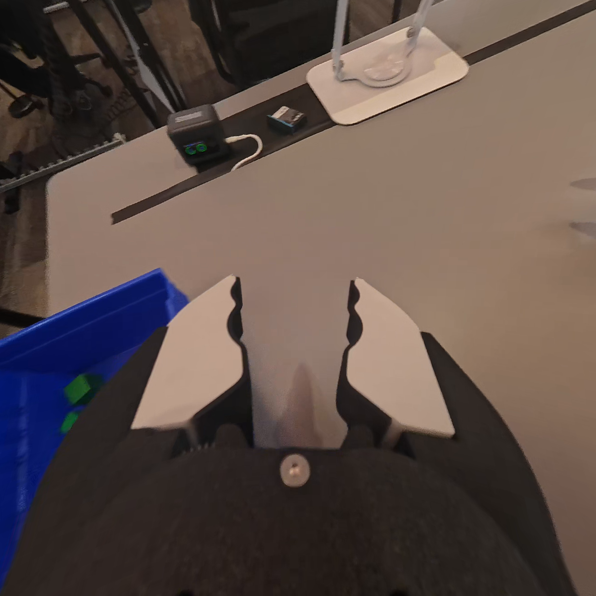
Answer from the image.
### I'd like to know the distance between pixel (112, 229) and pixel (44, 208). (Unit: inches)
70.0 inches

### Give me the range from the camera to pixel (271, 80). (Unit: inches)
18.3 inches

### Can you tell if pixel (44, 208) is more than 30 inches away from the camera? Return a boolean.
true

